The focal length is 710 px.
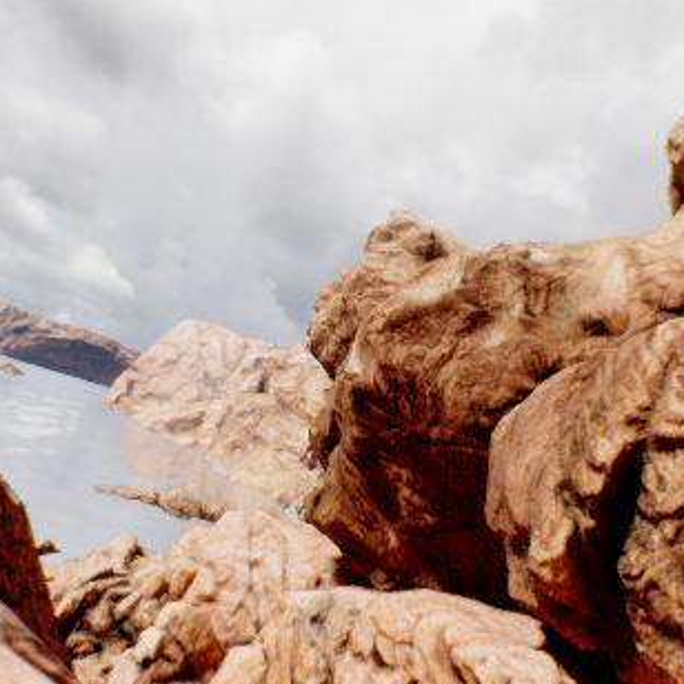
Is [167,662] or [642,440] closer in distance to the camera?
[642,440]

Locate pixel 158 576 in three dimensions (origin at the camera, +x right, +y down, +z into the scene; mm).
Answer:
(-10642, 13583, 40584)

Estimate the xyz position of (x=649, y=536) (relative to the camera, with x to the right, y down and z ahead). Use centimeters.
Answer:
(646, 413, 1525)

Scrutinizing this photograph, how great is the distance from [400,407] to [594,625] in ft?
40.4

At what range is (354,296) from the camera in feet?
237

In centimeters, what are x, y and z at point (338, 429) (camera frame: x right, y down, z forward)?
(-21, 410, 3287)

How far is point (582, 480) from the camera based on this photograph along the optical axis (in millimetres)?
16400

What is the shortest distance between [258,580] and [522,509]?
938 inches

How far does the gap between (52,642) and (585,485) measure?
464 inches

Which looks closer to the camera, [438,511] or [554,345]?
[554,345]

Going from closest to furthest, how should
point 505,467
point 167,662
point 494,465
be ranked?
1. point 505,467
2. point 494,465
3. point 167,662

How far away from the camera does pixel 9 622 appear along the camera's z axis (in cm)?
1046

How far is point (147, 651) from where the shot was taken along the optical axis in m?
33.7

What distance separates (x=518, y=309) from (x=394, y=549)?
477 inches

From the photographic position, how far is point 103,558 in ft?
143

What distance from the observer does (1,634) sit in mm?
10068

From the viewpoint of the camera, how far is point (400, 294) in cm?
2903

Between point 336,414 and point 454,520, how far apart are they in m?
7.00

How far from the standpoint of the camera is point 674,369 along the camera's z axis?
1522cm

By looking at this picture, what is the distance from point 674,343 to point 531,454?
561 cm

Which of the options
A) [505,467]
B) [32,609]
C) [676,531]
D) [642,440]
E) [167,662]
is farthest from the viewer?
[167,662]

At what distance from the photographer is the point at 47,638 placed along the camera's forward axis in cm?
1352
